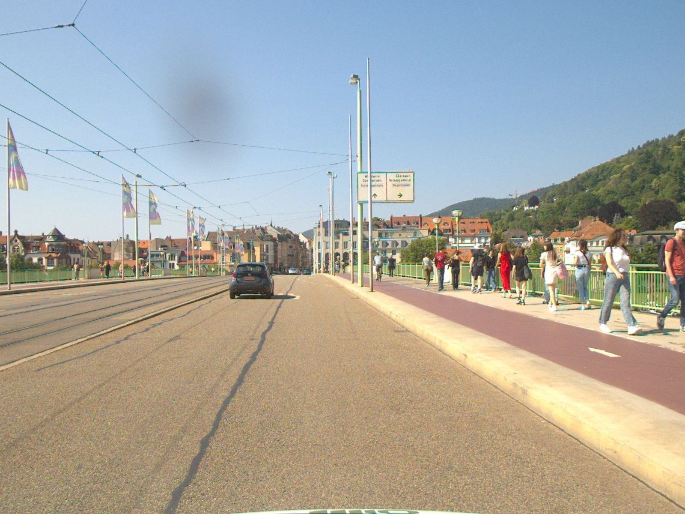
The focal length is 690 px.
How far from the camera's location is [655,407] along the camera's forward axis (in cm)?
618

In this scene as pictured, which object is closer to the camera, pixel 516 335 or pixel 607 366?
pixel 607 366

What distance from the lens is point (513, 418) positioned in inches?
262

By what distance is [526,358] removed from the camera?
9.18 metres

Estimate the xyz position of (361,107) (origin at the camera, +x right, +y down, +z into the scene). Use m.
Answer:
(1.01, -7.61, 36.97)

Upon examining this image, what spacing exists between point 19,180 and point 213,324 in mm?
31143

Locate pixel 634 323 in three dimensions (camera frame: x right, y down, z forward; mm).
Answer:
(4901, 1062, 11727)

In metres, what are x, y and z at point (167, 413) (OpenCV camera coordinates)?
(-1.72, 1.46, 6.75)

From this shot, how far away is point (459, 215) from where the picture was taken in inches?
1350

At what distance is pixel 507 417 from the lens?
6608 millimetres

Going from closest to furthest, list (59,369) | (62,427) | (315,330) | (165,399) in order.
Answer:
(62,427) < (165,399) < (59,369) < (315,330)

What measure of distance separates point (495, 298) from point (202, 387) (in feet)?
46.5

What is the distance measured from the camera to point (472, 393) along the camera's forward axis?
7.95 metres

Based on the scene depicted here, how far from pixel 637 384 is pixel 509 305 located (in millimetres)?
10941

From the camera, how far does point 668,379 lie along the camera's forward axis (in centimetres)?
745

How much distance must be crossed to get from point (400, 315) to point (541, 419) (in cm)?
1061

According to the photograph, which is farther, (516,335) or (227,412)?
(516,335)

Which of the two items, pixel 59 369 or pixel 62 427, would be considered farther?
pixel 59 369

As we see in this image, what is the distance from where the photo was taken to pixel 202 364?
9.82 m

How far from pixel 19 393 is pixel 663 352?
8.03m

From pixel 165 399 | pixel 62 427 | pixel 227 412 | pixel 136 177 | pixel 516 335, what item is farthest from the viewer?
pixel 136 177

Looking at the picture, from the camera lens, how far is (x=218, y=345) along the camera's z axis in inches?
471

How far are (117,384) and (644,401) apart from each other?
5.81 metres
